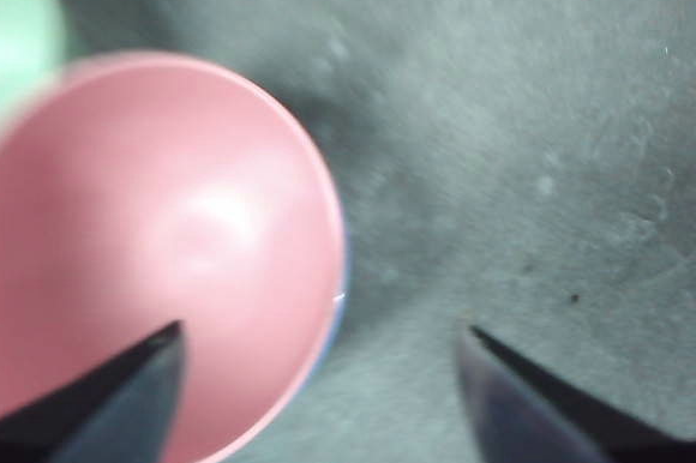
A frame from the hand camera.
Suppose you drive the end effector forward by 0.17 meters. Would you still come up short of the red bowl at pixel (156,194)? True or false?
False
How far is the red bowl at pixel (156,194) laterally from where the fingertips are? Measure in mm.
Left 76 millimeters
